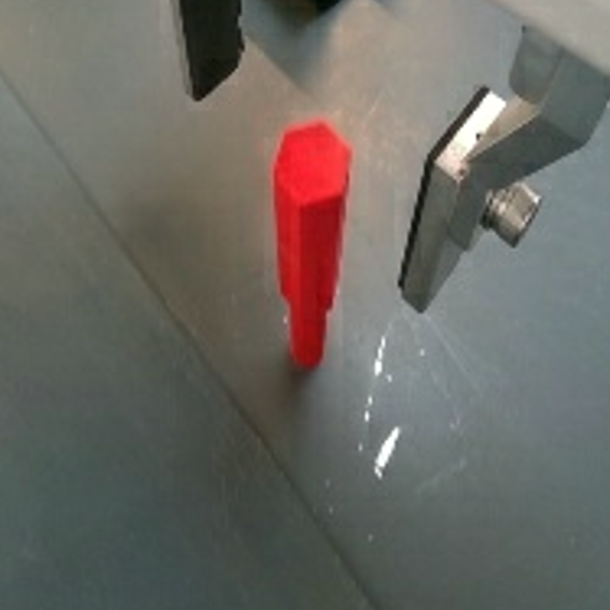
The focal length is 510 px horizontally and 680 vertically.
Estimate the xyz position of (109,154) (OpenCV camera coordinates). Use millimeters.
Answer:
(-106, -61, 267)

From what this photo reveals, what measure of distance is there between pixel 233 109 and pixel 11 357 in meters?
0.161

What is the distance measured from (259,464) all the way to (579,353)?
0.481 feet

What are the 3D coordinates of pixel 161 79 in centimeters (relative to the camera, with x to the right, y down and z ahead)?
(-8.3, -9.8, 28.5)

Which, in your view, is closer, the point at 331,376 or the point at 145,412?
the point at 145,412

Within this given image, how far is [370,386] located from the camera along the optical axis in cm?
22.6

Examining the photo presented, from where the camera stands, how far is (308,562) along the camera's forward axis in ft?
0.600

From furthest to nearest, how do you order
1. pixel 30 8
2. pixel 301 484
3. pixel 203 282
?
pixel 30 8, pixel 203 282, pixel 301 484

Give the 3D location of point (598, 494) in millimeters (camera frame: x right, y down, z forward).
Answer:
(118, 57, 212)

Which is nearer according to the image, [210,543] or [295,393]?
[210,543]

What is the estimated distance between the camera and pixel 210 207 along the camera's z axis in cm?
25.7

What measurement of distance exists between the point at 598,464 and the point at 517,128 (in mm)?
161

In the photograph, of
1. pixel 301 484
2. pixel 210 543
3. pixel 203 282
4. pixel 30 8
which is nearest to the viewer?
pixel 210 543

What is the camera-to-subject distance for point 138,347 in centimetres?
20.0

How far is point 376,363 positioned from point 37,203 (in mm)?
161

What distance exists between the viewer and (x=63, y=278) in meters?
0.199

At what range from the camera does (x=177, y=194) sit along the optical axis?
259mm

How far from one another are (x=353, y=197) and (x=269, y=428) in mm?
99

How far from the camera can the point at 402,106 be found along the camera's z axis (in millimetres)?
280

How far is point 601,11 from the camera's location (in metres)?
0.061

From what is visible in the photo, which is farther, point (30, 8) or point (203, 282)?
point (30, 8)

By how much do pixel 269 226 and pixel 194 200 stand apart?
41mm

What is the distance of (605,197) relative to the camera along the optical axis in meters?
0.261
